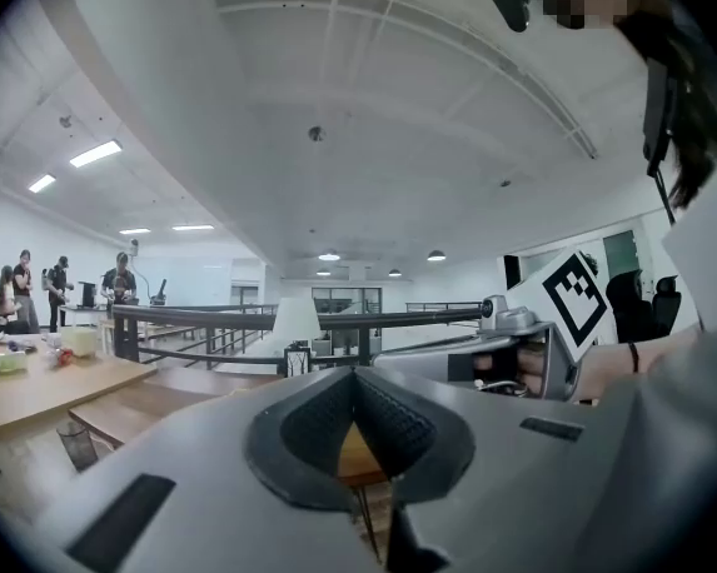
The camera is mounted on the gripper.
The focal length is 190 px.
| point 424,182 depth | 2.75 metres. |
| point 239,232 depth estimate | 2.39 metres. |
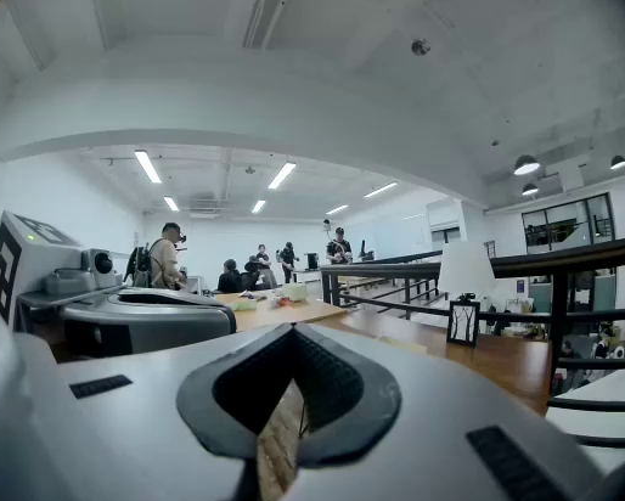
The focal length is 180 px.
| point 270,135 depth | 1.33 metres. |
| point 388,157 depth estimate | 2.00 metres. |
